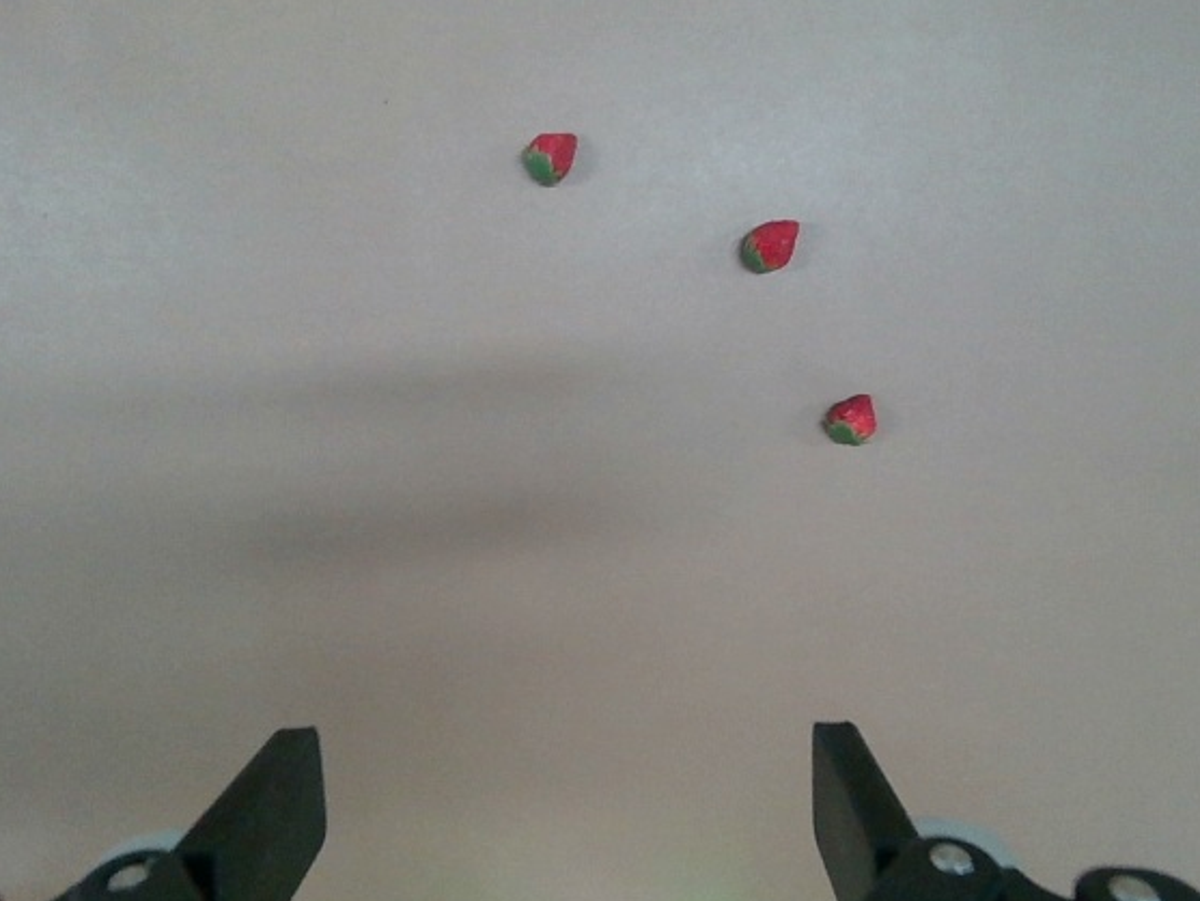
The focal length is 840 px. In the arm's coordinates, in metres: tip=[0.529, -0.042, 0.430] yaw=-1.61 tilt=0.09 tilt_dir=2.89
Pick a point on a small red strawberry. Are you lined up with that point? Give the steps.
Small red strawberry: at (548, 158)
Going straight down, the gripper lands at: (613, 392)
Gap right in the picture: about -0.040 m
Gap up in the picture: about 0.158 m
Picture right, in the arm's axes = (cos(yaw), sin(yaw)) = (cos(-1.61), sin(-1.61)) = (-0.039, -0.999)
Picture up, in the arm's axes = (-sin(yaw), cos(yaw)) = (0.999, -0.039)
Move = gap right * picture right + gap up * picture up = -0.040 * (-0.039, -0.999) + 0.158 * (0.999, -0.039) = (0.159, 0.034) m
New position = tip + move = (0.529, -0.042) + (0.159, 0.034) = (0.688, -0.008) m
Length of the move = sqrt(0.159^2 + 0.034^2) = 0.163 m
Lined up (within 0.02 m)? 0.163 >= 0.02, so no
